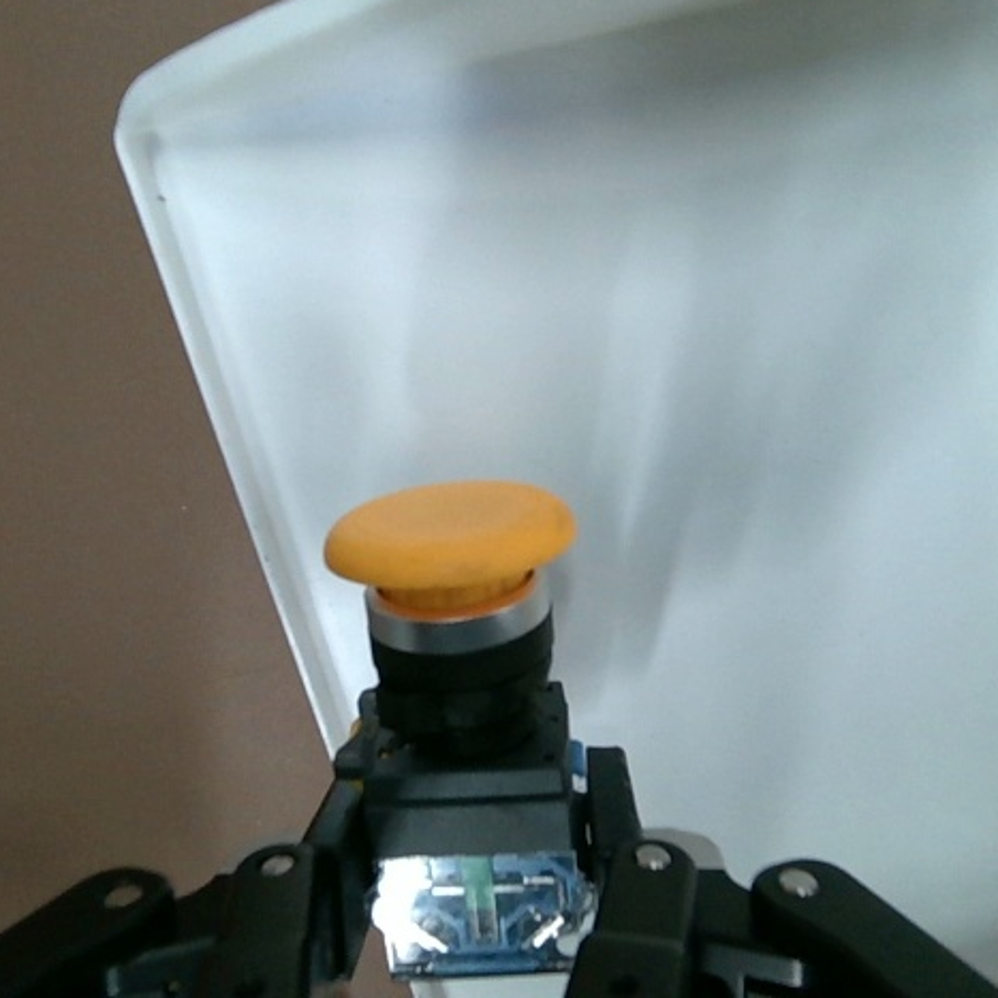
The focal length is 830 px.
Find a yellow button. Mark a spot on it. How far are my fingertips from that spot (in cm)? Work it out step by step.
Where the fingertips would meet: at (484, 789), depth ≈ 16.4 cm
Yellow button: at (445, 548), depth ≈ 13.5 cm
Ahead = object depth - fingertip depth = 13.5 - 16.4 = -2.9 cm
Right of the fingertips ≈ -0.4 cm
Down from the fingertips ≈ -5.0 cm
Distance = sqrt(ahead^2 + right^2 + down^2) = sqrt((-2.9)^2 + (-0.4)^2 + (-5.0)^2) = 5.8 cm
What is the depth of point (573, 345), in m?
0.249
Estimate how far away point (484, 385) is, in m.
0.257
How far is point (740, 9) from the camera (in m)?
0.219
